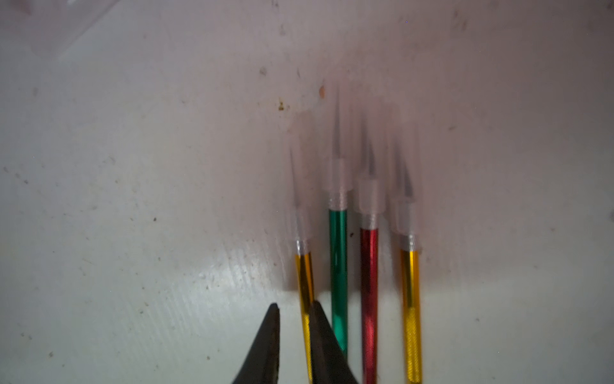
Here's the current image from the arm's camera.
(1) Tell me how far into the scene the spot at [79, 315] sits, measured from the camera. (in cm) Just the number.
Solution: 12.7
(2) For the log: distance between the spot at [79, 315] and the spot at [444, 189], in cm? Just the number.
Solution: 20.8
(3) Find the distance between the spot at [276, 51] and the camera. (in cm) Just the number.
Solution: 8.8
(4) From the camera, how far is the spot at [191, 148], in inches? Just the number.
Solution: 3.9
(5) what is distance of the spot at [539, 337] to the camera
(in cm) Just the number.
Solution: 10.4
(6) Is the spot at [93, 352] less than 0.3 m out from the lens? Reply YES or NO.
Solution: YES.
